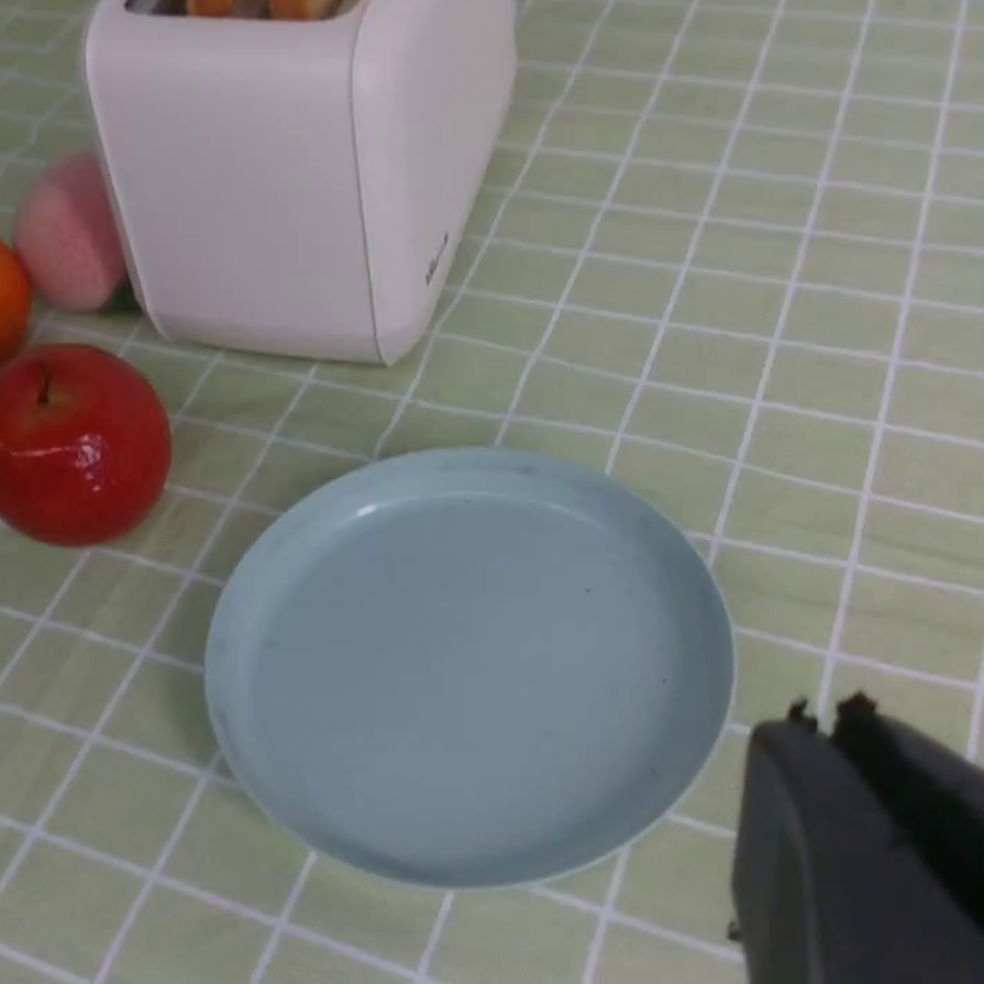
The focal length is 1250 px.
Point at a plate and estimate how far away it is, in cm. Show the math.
Location: (472, 669)
Edge pixels: (207, 669), (735, 669)
Span in the image = 735 - 207 = 528 px
True span ~ 18.7 cm
Depth = focal length * true span / span in the image = 1250 * 18.7 / 528 = 44.3 cm
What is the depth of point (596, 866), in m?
0.407
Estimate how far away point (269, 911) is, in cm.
41.3
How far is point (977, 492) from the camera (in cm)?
48.0
